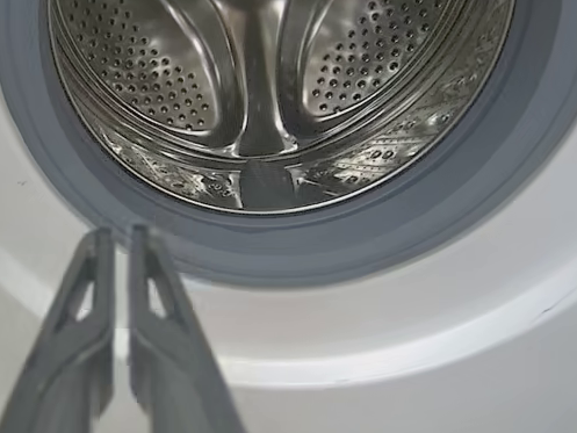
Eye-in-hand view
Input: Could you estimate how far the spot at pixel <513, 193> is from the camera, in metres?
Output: 0.403
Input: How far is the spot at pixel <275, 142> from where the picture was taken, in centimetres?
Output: 78.4
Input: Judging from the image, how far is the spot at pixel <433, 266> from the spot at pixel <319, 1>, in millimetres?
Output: 399
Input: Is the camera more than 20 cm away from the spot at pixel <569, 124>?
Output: yes
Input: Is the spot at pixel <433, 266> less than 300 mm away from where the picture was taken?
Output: no
